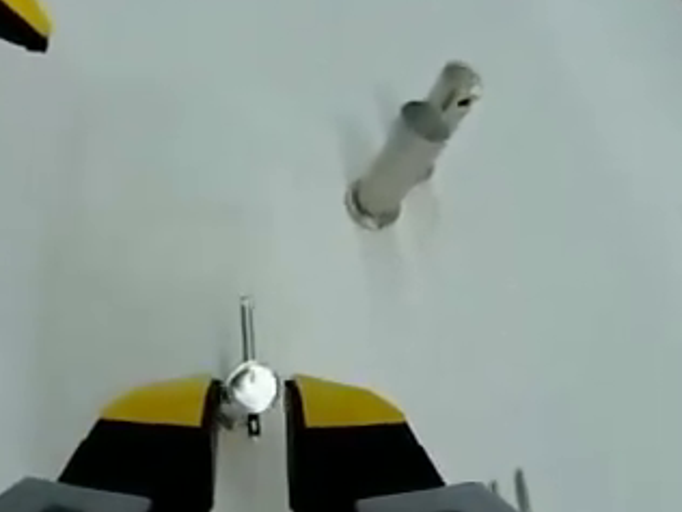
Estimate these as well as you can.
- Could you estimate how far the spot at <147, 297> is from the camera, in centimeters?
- around 17.1cm
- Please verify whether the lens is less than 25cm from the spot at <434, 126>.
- yes
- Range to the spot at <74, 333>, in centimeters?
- around 15.6cm
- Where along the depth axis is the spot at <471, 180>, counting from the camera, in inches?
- around 9.6in
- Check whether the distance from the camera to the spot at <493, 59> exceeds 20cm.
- yes
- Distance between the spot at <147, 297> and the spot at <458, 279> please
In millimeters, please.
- around 140mm
